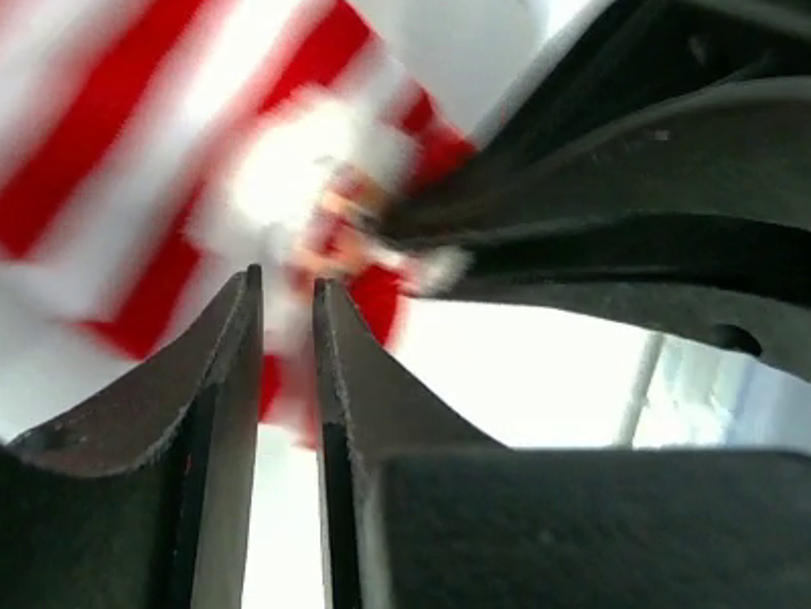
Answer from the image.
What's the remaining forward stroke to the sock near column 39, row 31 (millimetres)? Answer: I'd say 29mm.
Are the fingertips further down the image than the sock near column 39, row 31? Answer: Yes.
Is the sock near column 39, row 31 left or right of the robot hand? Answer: I'm going with left.
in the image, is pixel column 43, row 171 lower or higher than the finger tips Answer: In the image, pixel column 43, row 171 appears higher than the finger tips.
